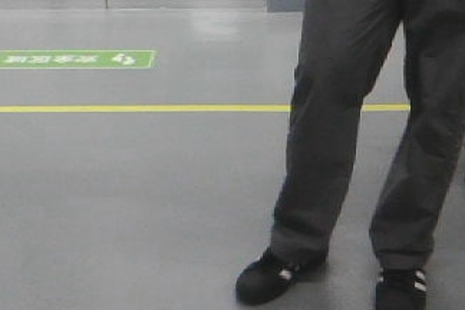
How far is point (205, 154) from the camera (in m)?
2.278
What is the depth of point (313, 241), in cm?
153.7
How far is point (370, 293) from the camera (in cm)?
160.1
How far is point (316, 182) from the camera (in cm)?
149.4
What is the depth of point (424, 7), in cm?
132.9
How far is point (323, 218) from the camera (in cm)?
151.6
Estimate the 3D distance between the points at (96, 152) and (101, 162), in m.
0.055
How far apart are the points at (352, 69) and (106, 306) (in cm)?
74.6
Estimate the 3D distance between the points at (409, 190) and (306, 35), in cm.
39.4
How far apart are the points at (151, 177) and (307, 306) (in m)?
0.741
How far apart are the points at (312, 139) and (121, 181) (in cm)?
81.0
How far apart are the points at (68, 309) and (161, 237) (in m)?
0.354
